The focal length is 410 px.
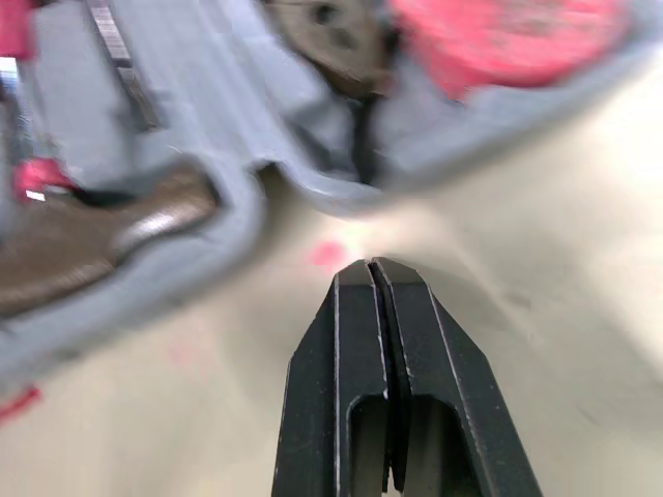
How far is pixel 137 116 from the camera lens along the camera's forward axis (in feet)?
0.35

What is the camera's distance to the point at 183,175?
95 mm

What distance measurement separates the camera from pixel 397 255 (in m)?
0.10

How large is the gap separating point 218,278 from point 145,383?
0.03 m

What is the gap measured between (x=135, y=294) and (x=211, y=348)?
22 millimetres

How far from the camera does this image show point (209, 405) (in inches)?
3.66

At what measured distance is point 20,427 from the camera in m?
0.09

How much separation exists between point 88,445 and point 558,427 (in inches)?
4.15

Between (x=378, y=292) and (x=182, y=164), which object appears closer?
(x=378, y=292)

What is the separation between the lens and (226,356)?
3.79 inches

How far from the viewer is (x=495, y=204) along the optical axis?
105 mm

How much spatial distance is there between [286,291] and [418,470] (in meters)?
0.05

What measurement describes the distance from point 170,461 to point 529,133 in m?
0.12

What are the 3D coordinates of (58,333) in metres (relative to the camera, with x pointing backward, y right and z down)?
(-0.084, -0.058, 0.017)

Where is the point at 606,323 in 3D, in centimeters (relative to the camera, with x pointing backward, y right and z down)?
(-9.5, 6.5, 1.7)

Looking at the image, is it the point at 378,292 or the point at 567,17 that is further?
the point at 567,17

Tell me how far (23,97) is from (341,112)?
0.287ft

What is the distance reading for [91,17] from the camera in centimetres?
11.9

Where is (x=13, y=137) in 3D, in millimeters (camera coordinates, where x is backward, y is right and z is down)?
(-105, -84, -30)

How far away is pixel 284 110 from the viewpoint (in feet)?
0.34
